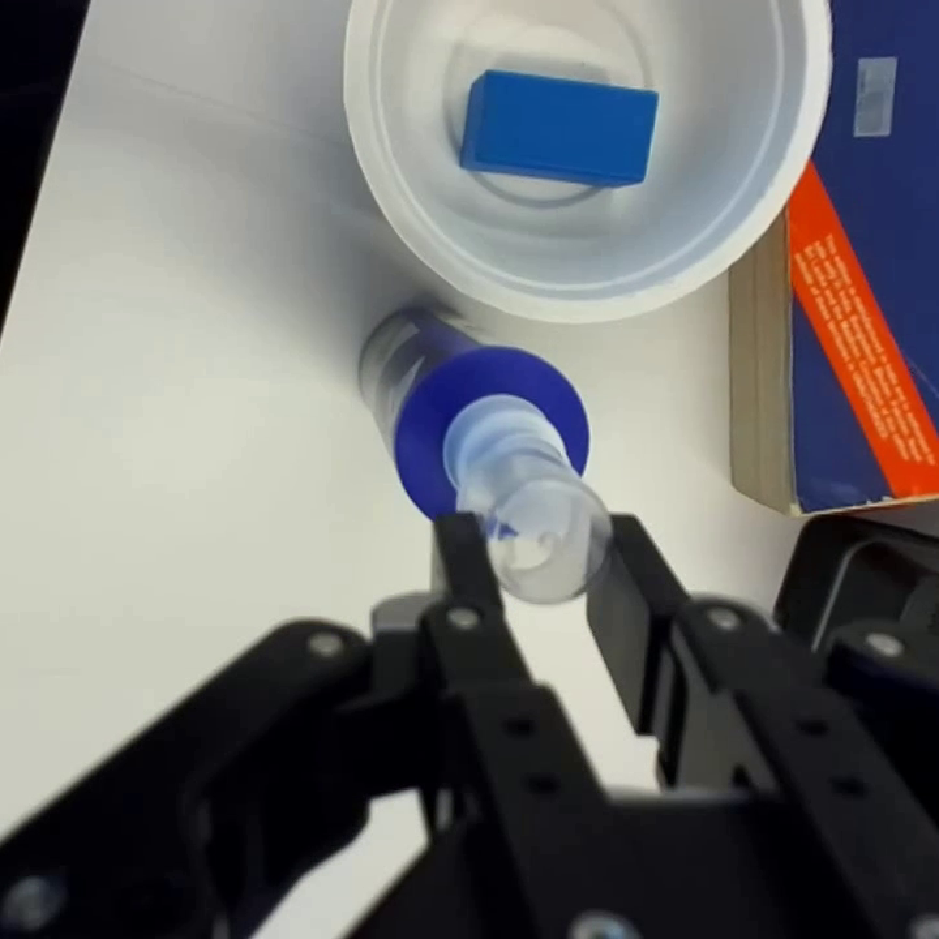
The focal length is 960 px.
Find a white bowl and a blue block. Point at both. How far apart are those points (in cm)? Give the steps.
White bowl: at (564, 252), depth ≈ 35.1 cm
Blue block: at (557, 128), depth ≈ 32.7 cm
Gap in the image plane ≈ 3.8 cm
Depth gap = 35.1 - 32.7 = 2.4 cm
Straight-line distance = √(gap in the image plane² + depth gap²) = √(3.8² + 2.4²) = 4.5 cm
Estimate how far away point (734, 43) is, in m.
0.328
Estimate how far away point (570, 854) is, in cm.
7.7
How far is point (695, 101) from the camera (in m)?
0.345
